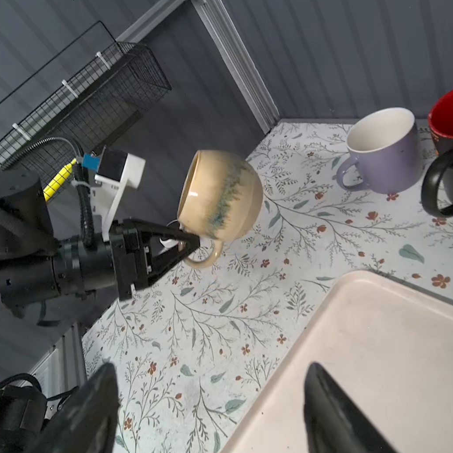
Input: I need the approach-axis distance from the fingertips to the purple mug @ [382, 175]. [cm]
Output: 32.3 centimetres.
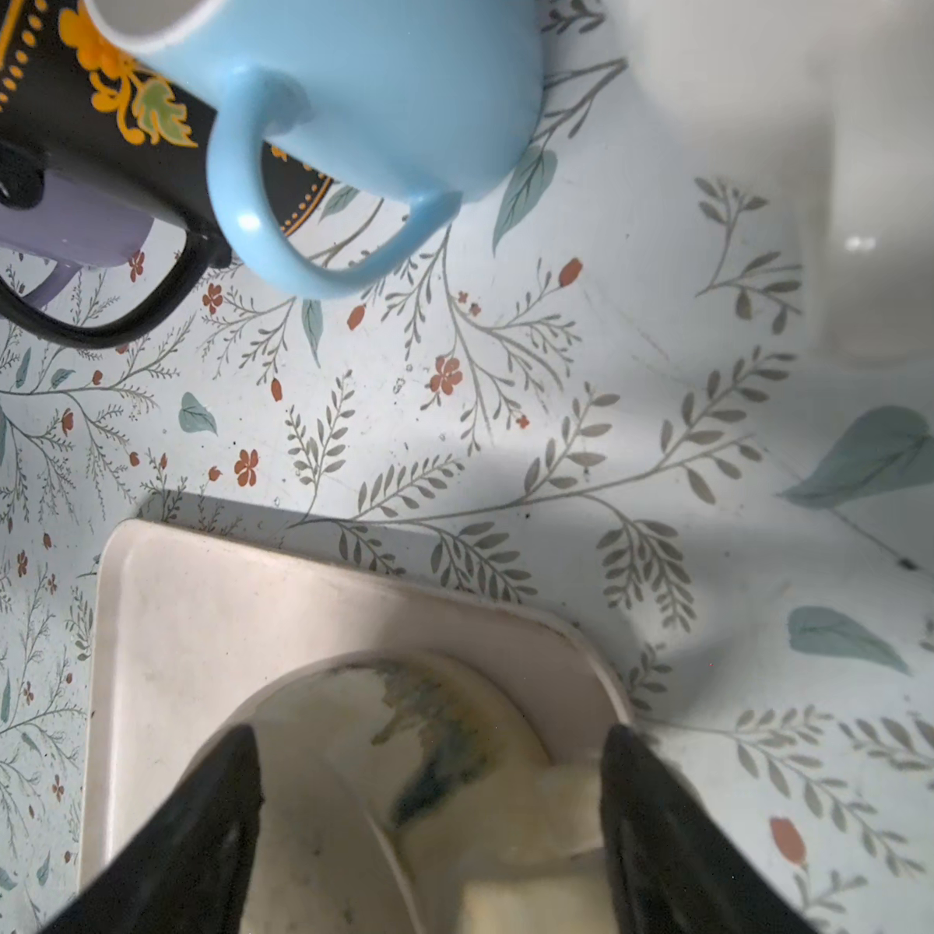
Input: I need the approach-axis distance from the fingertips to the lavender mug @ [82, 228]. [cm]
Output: 20.9 centimetres.
